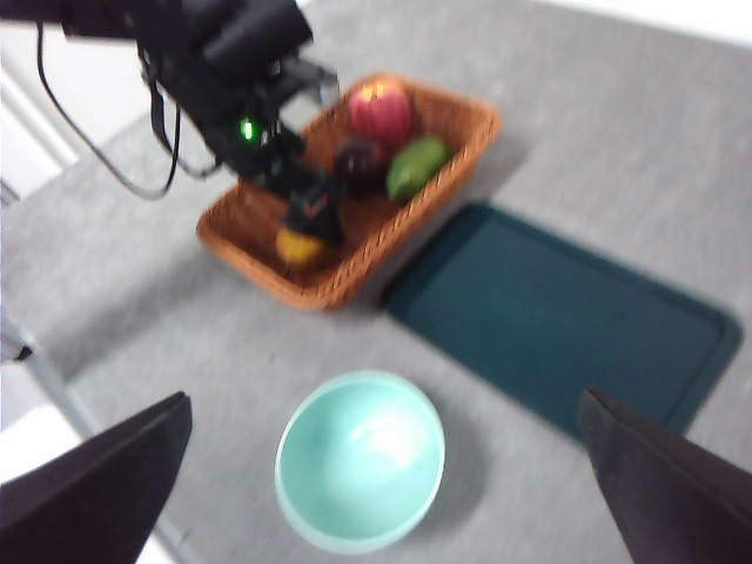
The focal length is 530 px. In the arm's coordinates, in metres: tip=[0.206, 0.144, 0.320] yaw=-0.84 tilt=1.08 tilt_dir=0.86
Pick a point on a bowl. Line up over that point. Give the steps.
Bowl: pixel (358, 461)
Where the gripper would land: below the picture
Gap right in the picture ≈ -0.090 m
Gap up in the picture ≈ 0.103 m
Picture right, in the arm's axes = (cos(yaw), sin(yaw)) = (cos(-0.84), sin(-0.84)) = (0.667, -0.745)
Picture up, in the arm's axes = (-sin(yaw), cos(yaw)) = (0.745, 0.667)
Move = gap right * picture right + gap up * picture up = -0.090 * (0.667, -0.745) + 0.103 * (0.745, 0.667) = (0.017, 0.136) m
Target = tip + move = (0.206, 0.144) + (0.017, 0.136) = (0.223, 0.280) m
Distance to move = sqrt(0.017^2 + 0.136^2) = 0.137 m
Lined up to begin with (within 0.02 m)? 0.137 >= 0.02, so no
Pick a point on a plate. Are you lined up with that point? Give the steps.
Plate: pixel (552, 323)
Where the gripper would land: below the picture
Gap right in the picture ≈ 0.079 m
Gap up in the picture ≈ 0.207 m
Picture right, in the arm's axes = (cos(yaw), sin(yaw)) = (cos(-0.84), sin(-0.84)) = (0.667, -0.745)
Picture up, in the arm's axes = (-sin(yaw), cos(yaw)) = (0.745, 0.667)
Move = gap right * picture right + gap up * picture up = 0.079 * (0.667, -0.745) + 0.207 * (0.745, 0.667) = (0.207, 0.079) m
Target = tip + move = (0.206, 0.144) + (0.207, 0.079) = (0.413, 0.223) m
Distance to move = sqrt(0.207^2 + 0.079^2) = 0.222 m
Lined up (within 0.02 m)? 0.222 >= 0.02, so no
